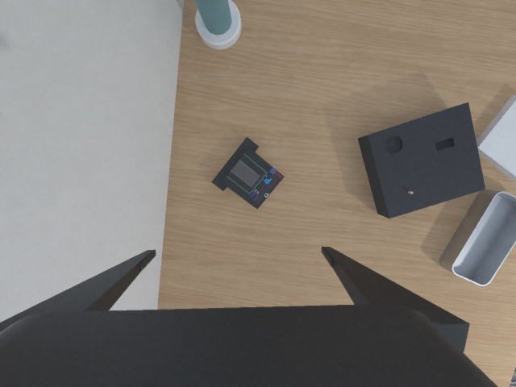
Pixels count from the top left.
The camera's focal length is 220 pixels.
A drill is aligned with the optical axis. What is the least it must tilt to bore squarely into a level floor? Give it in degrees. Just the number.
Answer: 8
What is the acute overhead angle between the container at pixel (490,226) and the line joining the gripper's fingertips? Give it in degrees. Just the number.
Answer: 65
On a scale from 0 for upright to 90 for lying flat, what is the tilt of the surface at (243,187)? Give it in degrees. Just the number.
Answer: 80
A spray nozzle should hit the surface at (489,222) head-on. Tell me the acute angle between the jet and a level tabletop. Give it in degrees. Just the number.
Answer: 90
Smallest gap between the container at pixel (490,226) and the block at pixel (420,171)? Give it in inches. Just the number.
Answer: 1.4
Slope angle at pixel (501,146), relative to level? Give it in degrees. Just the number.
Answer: 0
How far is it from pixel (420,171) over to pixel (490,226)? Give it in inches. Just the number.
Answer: 9.5
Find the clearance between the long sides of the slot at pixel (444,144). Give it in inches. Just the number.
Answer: 0.7
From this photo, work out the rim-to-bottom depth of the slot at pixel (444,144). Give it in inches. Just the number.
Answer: 0.4
